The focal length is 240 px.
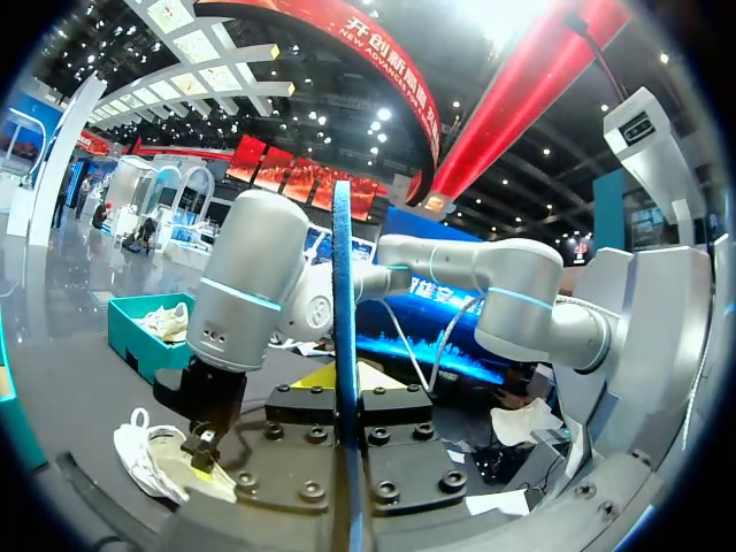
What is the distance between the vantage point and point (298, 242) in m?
0.248

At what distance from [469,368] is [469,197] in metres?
5.655

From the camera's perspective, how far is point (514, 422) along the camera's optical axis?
4.356 feet

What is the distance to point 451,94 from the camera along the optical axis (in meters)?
3.473

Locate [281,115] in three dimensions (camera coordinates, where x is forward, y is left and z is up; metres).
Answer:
(5.079, 2.029, 4.123)

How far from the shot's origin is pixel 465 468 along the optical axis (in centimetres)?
126.2

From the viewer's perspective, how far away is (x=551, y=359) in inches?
11.80

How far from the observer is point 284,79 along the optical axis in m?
3.958

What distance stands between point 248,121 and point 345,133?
297.7 centimetres

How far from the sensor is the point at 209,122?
17.384 ft

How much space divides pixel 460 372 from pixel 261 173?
6787 mm

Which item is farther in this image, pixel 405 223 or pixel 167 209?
pixel 167 209

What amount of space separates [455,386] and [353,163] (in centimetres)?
609.6

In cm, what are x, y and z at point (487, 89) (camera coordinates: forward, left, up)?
(286.8, -221.7, 324.1)

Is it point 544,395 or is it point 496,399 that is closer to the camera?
point 496,399

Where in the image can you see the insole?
(343, 298)

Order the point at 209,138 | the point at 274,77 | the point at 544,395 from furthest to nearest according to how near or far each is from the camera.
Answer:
1. the point at 209,138
2. the point at 274,77
3. the point at 544,395

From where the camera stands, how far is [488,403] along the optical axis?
257.8cm
